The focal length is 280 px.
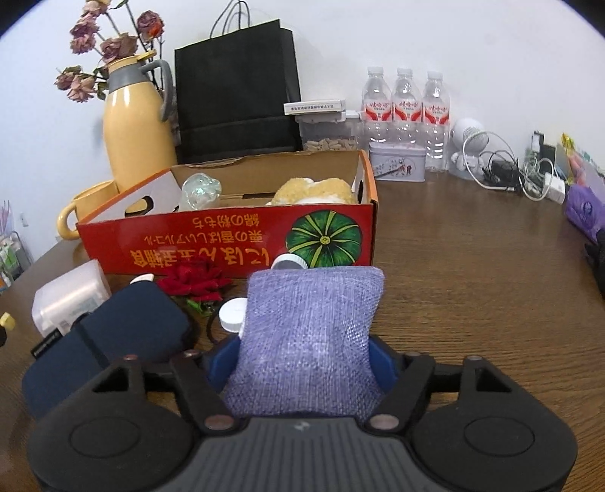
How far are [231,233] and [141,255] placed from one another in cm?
11.3

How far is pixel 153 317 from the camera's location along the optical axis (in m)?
0.170

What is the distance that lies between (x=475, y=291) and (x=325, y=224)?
0.473ft

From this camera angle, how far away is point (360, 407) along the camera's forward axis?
0.349ft

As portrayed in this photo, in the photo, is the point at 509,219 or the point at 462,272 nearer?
the point at 462,272

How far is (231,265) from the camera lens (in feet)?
0.805

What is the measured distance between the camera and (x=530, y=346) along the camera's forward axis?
15.4 cm

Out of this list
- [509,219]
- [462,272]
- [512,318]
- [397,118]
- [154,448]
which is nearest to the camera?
[154,448]

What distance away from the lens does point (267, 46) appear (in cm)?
39.3

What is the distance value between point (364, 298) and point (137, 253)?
0.759 ft

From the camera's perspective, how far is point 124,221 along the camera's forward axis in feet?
0.760

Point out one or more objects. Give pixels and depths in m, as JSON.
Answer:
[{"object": "red cardboard box", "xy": [226, 242], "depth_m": 0.230}, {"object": "dark blue case", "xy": [113, 340], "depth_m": 0.147}, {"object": "tabletop", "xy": [472, 265], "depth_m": 0.246}, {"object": "purple woven pouch", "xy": [313, 340], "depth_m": 0.130}]

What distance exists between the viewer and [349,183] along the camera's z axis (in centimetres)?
40.9

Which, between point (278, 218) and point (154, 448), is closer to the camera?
point (154, 448)

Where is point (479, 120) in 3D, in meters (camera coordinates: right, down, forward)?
(0.402, -0.348, 0.478)

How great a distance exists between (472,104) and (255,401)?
2.253 ft

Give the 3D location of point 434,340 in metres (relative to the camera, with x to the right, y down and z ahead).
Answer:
(0.092, 0.047, 0.178)

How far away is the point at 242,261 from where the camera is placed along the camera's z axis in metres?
0.241
